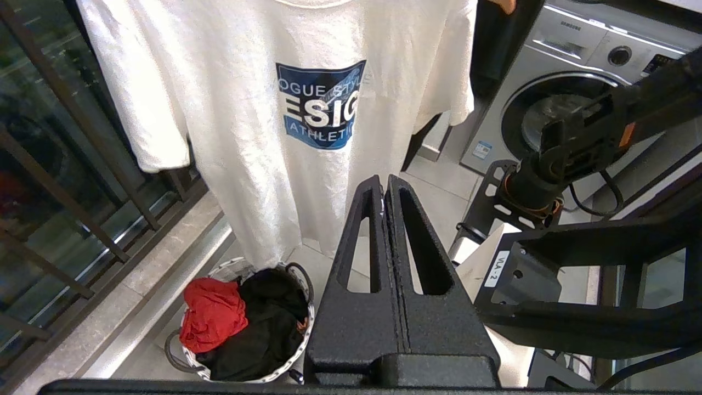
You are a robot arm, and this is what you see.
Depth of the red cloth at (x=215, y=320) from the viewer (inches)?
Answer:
That's 37.4 in.
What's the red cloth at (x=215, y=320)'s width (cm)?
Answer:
Best guess: 17.6 cm.
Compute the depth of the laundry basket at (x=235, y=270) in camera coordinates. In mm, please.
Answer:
I'd say 1103 mm.
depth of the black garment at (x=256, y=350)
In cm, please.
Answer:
Somewhere near 96.2 cm.
